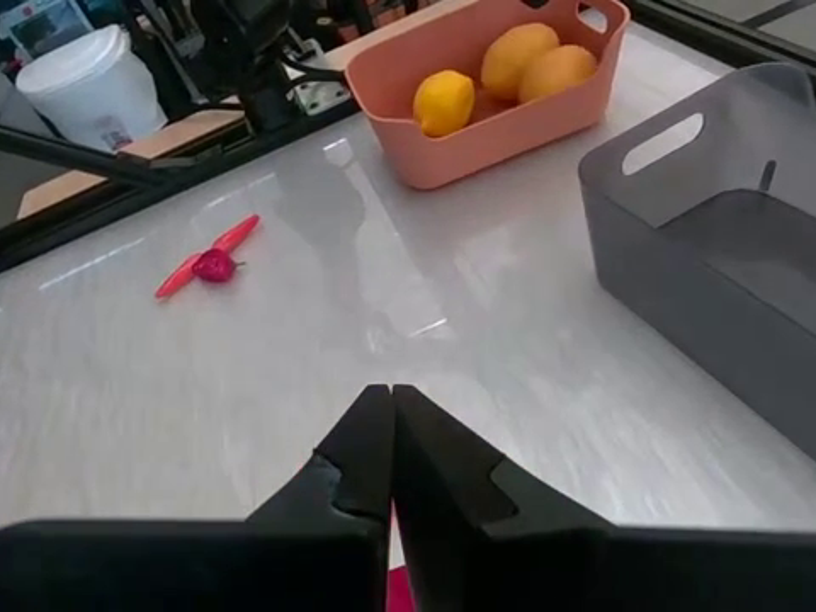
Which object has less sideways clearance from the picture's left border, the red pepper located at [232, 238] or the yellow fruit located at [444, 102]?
the red pepper
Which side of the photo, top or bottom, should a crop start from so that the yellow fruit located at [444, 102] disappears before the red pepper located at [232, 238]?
top
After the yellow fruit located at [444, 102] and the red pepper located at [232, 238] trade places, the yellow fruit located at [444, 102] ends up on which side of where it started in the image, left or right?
left
